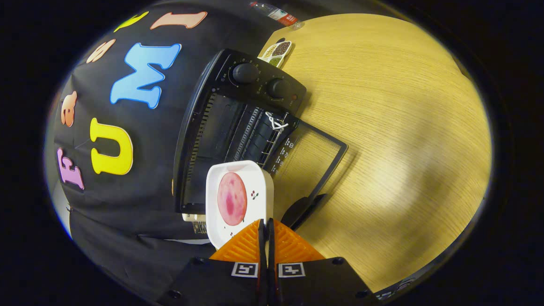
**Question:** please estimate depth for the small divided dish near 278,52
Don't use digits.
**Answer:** thirty-nine centimetres

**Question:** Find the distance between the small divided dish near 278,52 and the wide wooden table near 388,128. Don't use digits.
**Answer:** forty-four centimetres

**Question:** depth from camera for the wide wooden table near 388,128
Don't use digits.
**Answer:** fifteen centimetres

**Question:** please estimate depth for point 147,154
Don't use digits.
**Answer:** fifty centimetres

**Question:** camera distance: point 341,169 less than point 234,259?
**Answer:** no

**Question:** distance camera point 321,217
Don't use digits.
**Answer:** twenty centimetres

